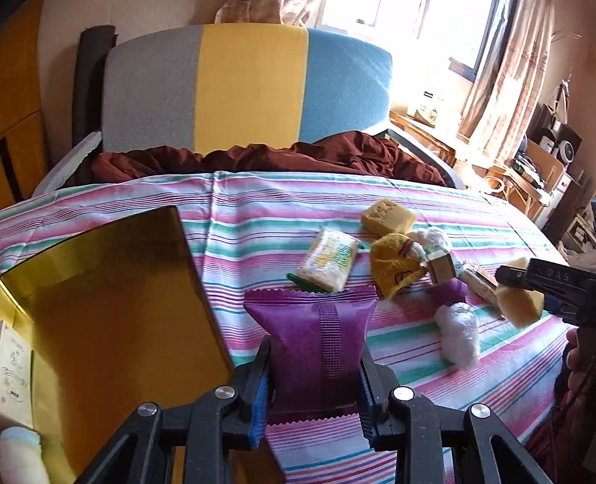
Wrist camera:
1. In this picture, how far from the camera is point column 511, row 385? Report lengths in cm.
19.2
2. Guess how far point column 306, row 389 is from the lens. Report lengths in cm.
8.5
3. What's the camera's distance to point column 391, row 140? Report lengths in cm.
104.1
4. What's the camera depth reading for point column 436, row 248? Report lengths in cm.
30.1
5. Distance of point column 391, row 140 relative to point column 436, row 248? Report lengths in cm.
90.1
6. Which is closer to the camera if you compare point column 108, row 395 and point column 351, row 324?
point column 351, row 324
